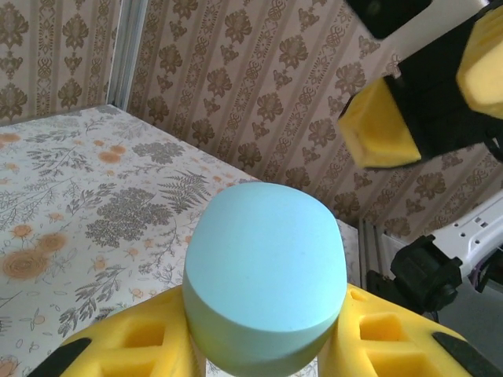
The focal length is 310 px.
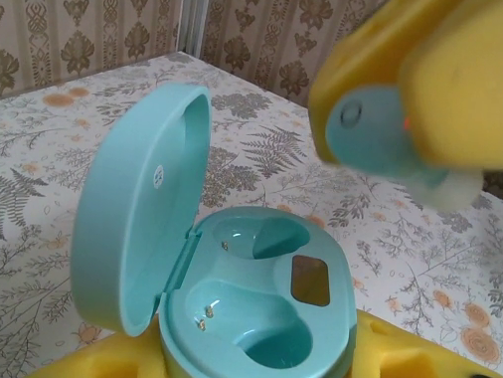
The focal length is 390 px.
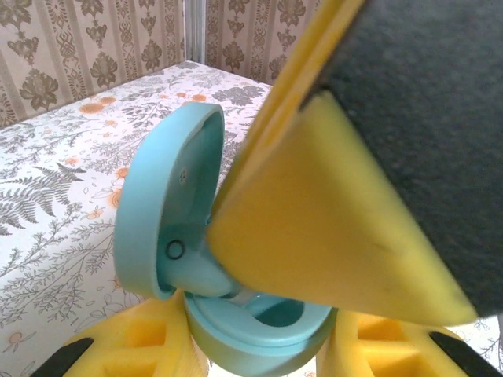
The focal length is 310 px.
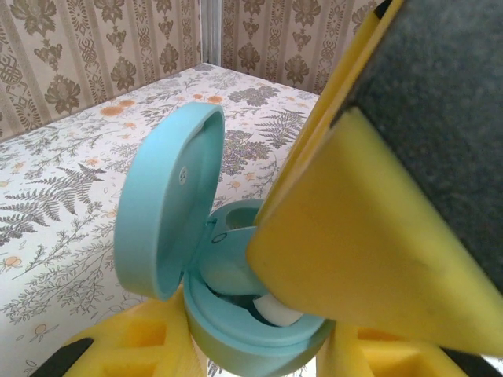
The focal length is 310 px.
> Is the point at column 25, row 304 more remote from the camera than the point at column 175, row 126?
yes
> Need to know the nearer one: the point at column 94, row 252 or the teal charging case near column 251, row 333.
the teal charging case near column 251, row 333
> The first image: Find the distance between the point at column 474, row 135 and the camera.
about 183 mm
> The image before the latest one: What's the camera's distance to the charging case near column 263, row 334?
about 70 mm
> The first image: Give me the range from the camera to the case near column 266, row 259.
about 69 mm
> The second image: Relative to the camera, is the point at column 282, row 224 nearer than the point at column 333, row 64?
no
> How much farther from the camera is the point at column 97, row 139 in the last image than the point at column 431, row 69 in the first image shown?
311 mm
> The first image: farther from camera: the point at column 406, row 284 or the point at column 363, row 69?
the point at column 363, row 69
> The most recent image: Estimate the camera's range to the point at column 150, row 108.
about 592 mm
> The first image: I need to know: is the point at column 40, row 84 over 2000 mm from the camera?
no
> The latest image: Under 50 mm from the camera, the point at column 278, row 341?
no
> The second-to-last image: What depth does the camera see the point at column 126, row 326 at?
about 70 mm
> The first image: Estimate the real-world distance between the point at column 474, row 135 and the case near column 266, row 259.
about 180 mm
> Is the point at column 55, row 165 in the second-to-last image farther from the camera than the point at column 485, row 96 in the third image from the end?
yes
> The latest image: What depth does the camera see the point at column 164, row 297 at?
about 62 mm
